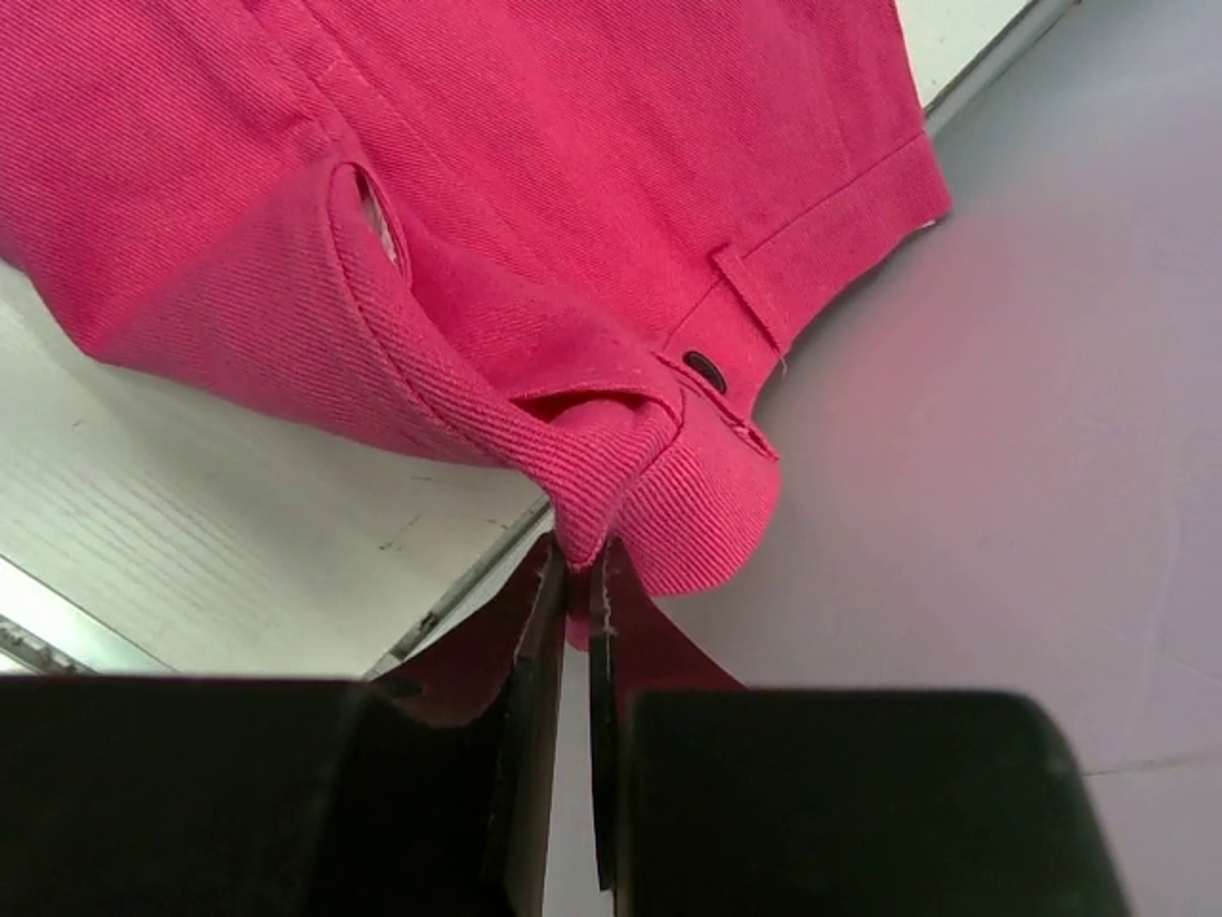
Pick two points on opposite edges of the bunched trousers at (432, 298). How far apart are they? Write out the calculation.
Actual size ≈ 29.1 cm
Edge pixels: (44, 298), (831, 298)
Apparent size = 831 − 44 = 787 px
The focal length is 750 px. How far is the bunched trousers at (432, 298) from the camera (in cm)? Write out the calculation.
Distance = focal length × actual size / apparent size = 750 × 29.1 / 787 = 27.7 cm
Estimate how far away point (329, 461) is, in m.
0.272
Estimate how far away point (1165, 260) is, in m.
0.252
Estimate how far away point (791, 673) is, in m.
0.235
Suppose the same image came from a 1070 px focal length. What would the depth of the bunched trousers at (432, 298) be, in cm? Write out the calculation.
Distance = focal length × actual size / apparent size = 1070 × 29.1 / 787 = 39.6 cm
